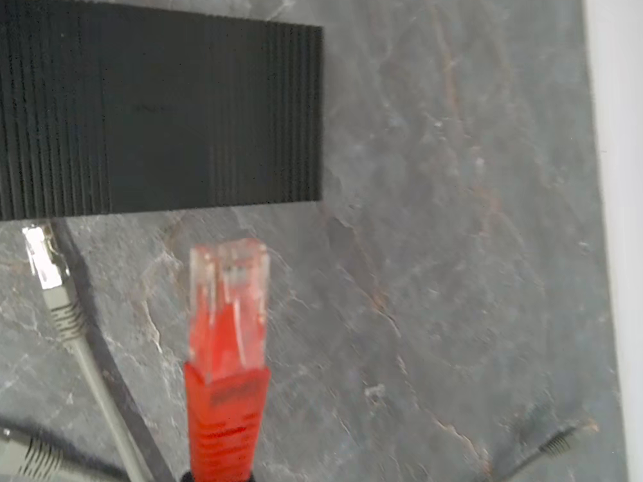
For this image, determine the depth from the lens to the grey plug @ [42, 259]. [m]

0.139

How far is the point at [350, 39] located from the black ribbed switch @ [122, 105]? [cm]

12.5

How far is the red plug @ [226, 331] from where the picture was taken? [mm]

72

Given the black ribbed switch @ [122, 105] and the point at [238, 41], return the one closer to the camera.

black ribbed switch @ [122, 105]

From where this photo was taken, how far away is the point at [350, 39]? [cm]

22.2

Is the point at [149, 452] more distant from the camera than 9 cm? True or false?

True.

